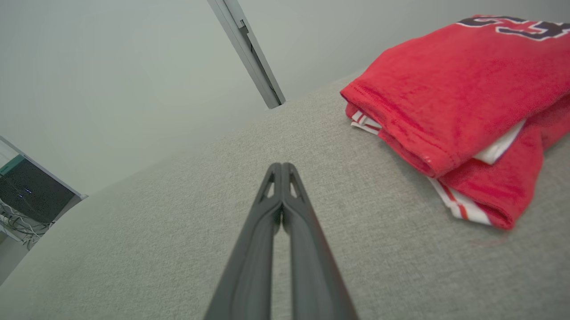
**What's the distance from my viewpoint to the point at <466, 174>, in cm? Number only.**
13.8

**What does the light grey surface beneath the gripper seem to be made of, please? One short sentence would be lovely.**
It seems to be covered in a woven fabric.

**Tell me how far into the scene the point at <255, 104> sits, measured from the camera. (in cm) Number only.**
71.4

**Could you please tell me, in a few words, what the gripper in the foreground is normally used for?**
Grasping and picking up objects

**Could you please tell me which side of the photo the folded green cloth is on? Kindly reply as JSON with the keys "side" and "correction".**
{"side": "right", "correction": "The folded cloth is red, not green."}

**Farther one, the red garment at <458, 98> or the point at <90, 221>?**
point at <90, 221>

